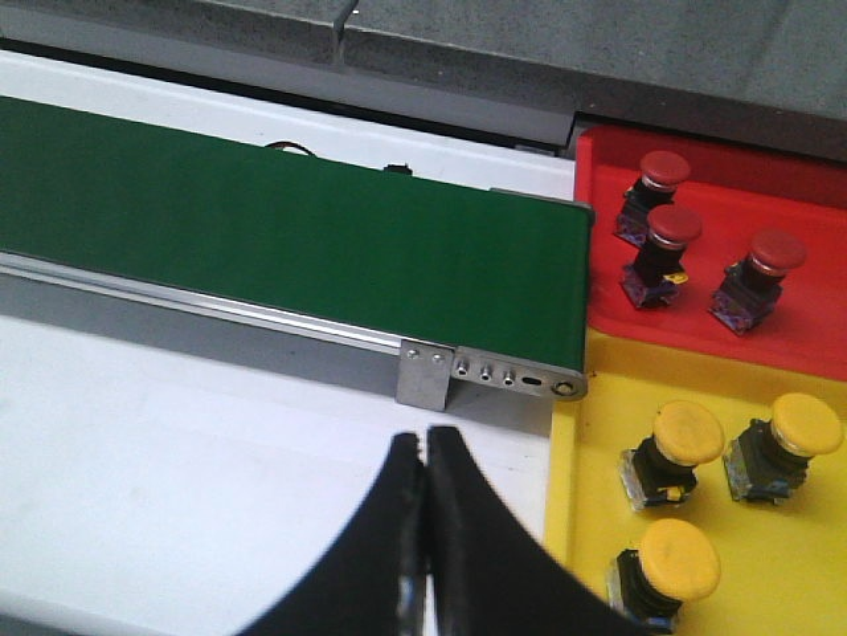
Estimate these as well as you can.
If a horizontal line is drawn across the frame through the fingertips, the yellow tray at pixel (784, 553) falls below it.
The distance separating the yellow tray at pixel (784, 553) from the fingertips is 368 millimetres.
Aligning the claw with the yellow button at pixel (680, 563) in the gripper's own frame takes 118 millimetres right and 151 millimetres down.
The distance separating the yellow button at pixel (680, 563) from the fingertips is 242 millimetres.
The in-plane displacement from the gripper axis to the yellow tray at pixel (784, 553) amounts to 213 millimetres right and 206 millimetres down.
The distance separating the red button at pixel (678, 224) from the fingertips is 398 millimetres.
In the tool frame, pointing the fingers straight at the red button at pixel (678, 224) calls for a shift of 177 millimetres right and 39 millimetres down.
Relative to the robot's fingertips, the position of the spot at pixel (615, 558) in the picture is lower.
